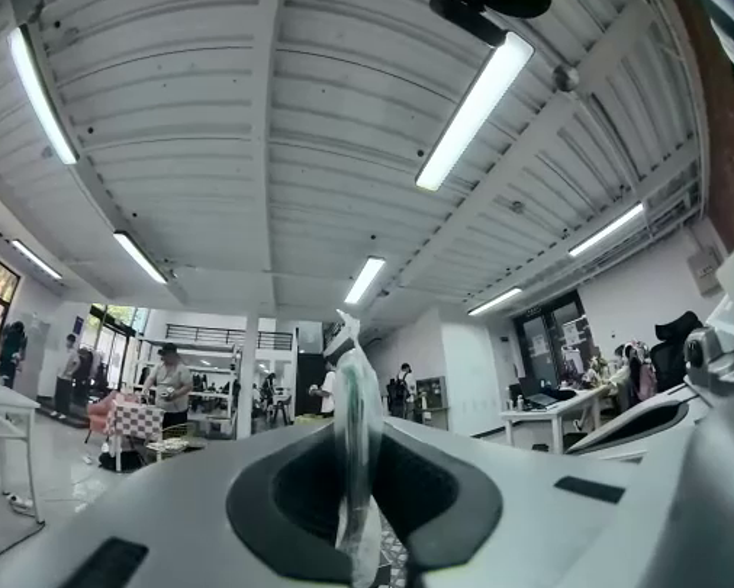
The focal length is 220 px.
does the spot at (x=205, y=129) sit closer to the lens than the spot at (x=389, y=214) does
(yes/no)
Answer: Yes
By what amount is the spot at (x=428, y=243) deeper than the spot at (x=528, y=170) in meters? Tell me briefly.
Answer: Just about 0.97 m.
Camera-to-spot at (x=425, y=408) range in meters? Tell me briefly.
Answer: Roughly 3.74 m from the viewpoint.
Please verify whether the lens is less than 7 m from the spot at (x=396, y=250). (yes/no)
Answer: Yes
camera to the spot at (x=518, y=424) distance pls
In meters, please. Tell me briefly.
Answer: Depth: 3.45 m.
